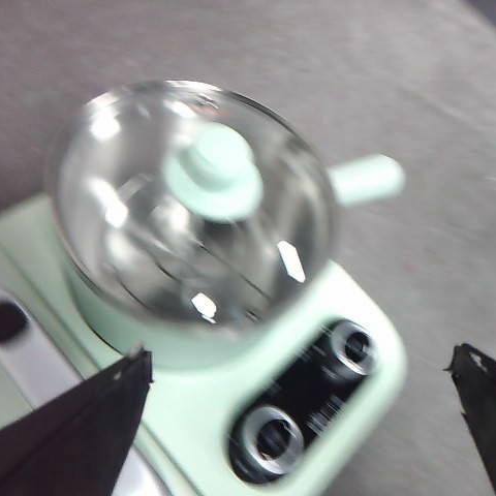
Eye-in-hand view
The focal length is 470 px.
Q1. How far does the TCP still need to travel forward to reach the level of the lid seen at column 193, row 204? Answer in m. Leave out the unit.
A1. 0.125

